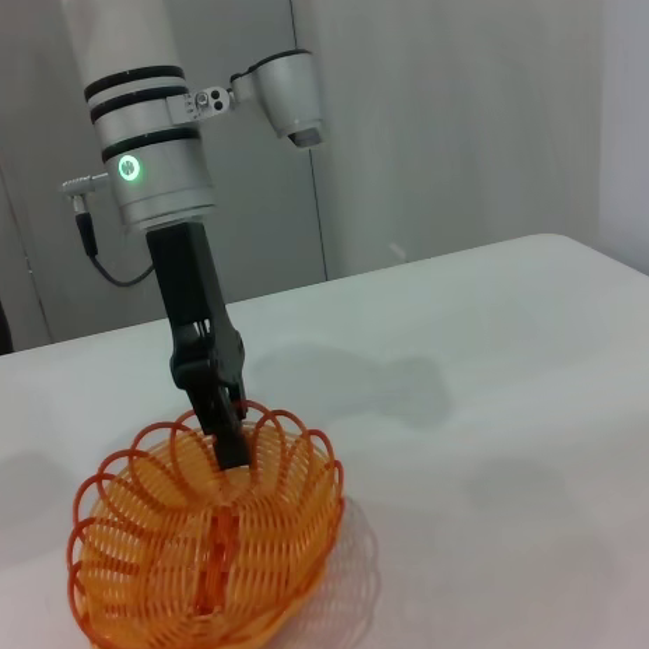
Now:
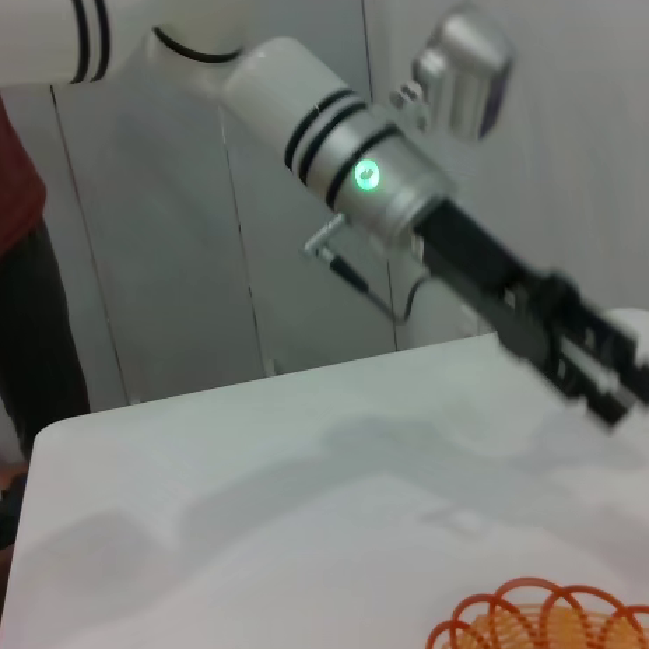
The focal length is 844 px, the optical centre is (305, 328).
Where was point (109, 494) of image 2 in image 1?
[22, 433]
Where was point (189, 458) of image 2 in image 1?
[106, 394]
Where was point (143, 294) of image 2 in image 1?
[64, 239]
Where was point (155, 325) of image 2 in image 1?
[79, 271]
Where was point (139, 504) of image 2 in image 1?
[53, 442]
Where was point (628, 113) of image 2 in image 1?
[545, 35]
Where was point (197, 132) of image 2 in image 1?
hidden
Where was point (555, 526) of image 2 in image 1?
[472, 443]
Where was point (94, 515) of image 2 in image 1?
[6, 455]
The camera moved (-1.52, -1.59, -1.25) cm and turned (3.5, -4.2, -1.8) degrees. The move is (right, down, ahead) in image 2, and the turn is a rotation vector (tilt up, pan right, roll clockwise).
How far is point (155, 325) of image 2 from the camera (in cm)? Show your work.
In image 1: (79, 271)
Lens distortion: small
Corrected for the turn = (79, 271) rotated by (-3.5, 4.2, 1.8) degrees = (146, 317)
Disparity in x = 146 − 155 = -9 px, too small to triangulate
Estimated depth ≈ 192.5 cm
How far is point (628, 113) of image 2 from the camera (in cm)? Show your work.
In image 1: (545, 35)
Lens distortion: small
Corrected for the turn = (545, 35) rotated by (-3.5, 4.2, 1.8) degrees = (617, 94)
Disparity in y = 94 − 113 = -19 px
Pixels from centre = 94 − 328 = -234 px
Depth = (focal length × move down − pixels from centre × move ahead) ÷ disparity = (844 × (-1.59) − (-234) × (-1.25)) ÷ (-19) = (-1341.96 − 292.5) ÷ (-19) = -1634.46 ÷ (-19) = 86.0 cm
